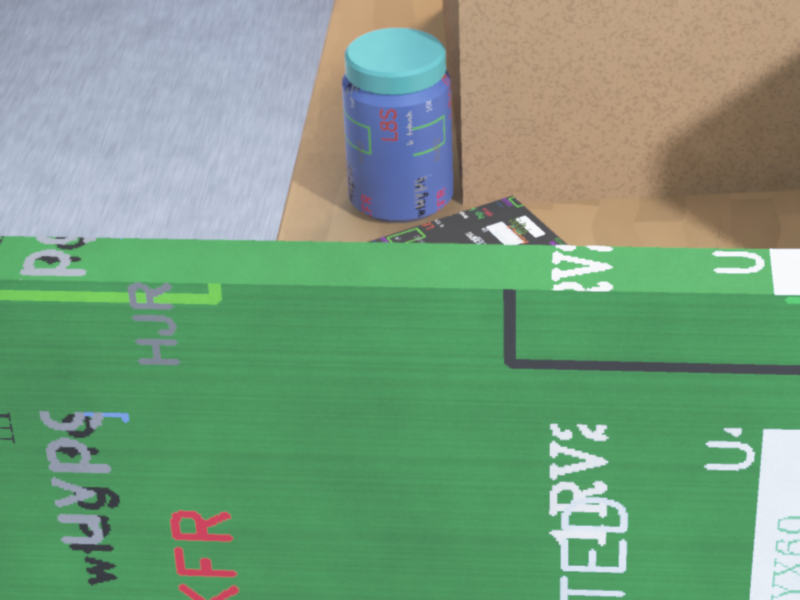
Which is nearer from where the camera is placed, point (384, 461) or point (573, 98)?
point (384, 461)

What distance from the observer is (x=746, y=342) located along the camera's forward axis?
518 millimetres

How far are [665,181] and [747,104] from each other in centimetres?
6.8

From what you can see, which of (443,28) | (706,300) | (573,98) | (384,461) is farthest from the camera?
(443,28)

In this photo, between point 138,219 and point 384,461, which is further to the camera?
point 138,219

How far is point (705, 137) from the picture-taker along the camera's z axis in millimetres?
1227

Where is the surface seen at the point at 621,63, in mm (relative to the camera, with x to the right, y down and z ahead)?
(128, -136, 1197)

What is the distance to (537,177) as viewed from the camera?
124.0cm

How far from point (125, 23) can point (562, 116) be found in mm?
1799

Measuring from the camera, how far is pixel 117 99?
2747mm

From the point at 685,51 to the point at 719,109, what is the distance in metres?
0.045

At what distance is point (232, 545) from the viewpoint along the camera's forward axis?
57.2cm

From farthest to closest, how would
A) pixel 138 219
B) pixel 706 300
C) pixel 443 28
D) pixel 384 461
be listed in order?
pixel 138 219 → pixel 443 28 → pixel 384 461 → pixel 706 300

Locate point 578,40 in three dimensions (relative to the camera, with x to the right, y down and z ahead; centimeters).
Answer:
(10.2, -14.8, 118.8)

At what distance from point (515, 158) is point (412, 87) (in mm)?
87

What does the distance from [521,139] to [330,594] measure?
675 mm

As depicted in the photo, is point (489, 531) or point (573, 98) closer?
point (489, 531)

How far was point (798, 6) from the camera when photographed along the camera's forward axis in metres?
1.180

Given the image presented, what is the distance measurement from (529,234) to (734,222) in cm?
17.8

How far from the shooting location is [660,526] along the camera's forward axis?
1.819 feet

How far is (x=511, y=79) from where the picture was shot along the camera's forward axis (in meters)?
1.201

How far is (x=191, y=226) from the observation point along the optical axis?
8.155 feet

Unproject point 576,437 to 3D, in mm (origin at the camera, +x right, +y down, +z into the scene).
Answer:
(46, 36, 540)
